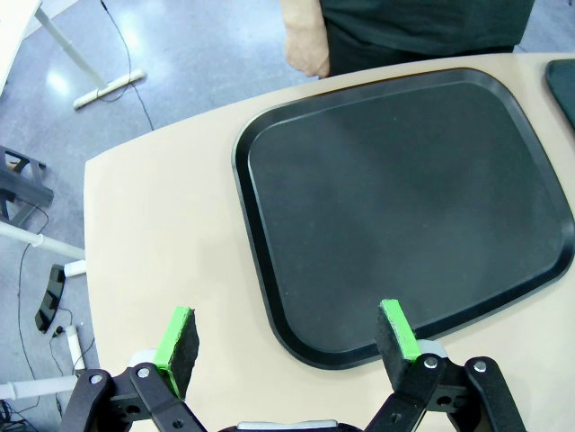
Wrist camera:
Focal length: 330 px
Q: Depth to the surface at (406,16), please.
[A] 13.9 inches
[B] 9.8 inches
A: A
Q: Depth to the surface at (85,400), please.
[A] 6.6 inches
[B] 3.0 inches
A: B
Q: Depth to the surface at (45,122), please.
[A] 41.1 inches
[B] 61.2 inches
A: B
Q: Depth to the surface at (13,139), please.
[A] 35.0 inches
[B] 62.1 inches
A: B
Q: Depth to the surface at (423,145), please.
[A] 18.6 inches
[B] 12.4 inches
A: B
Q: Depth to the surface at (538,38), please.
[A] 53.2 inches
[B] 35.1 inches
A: A
